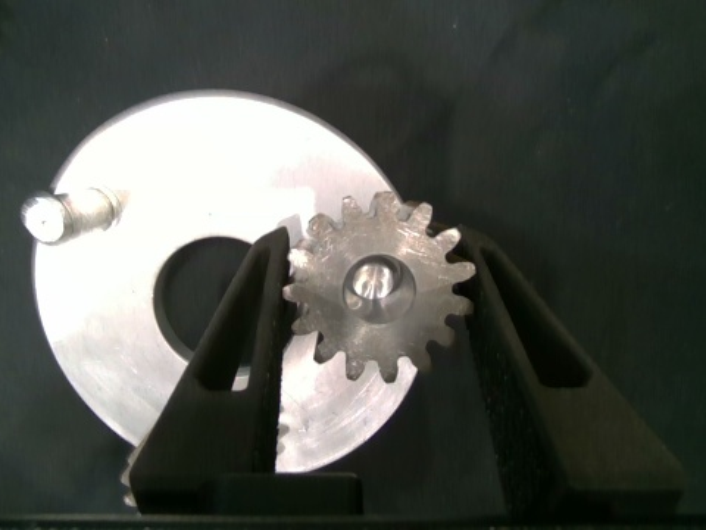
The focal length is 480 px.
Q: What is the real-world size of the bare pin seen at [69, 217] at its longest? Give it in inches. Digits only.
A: 1.2
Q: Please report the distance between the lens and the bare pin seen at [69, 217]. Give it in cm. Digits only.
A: 13.5
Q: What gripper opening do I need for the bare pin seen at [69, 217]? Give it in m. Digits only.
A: 0.013
